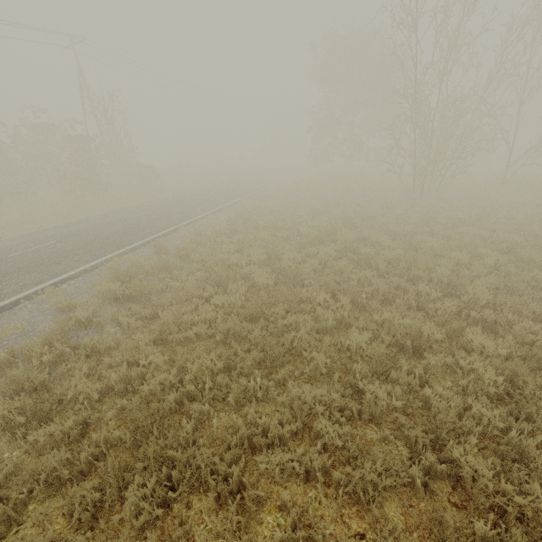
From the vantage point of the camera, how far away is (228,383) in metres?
4.50

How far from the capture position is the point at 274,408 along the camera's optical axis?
4.33m

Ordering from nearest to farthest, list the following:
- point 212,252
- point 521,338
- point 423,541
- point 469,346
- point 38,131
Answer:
point 423,541
point 469,346
point 521,338
point 212,252
point 38,131

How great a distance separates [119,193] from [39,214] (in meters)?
8.22

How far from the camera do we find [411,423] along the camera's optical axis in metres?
3.79

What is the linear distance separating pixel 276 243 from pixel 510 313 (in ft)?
22.7

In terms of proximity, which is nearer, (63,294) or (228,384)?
(228,384)

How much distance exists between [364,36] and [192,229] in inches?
1014

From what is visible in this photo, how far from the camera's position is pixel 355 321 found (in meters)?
6.03

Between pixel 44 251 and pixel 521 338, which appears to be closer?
pixel 521 338

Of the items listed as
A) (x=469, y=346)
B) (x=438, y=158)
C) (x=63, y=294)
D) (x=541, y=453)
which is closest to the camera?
(x=541, y=453)

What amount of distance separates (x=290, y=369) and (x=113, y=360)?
3405 millimetres

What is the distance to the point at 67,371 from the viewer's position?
5.11 m

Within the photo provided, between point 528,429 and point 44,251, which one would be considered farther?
point 44,251

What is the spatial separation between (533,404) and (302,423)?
3273 millimetres

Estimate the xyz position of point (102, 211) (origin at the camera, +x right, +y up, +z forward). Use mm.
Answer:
(-11156, 3962, 17984)

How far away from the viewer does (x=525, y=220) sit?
10555mm

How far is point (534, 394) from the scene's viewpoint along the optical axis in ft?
13.2

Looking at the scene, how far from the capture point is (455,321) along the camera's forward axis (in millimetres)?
5855

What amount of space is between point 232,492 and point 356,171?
114 feet

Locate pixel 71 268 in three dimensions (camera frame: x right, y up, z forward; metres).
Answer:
(-6.66, 0.07, 9.05)

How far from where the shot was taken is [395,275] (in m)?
7.63

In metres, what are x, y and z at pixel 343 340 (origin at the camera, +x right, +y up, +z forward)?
(1.39, -1.33, 5.22)
